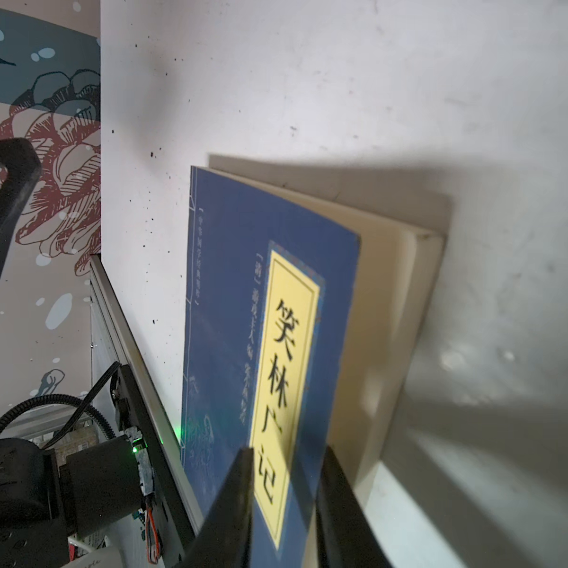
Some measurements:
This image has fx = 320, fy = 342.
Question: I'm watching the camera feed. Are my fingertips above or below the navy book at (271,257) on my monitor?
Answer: below

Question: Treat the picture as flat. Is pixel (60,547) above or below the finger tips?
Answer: below

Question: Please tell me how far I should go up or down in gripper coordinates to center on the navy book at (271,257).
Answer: up by 4.6 cm

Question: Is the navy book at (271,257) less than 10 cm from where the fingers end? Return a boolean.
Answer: true

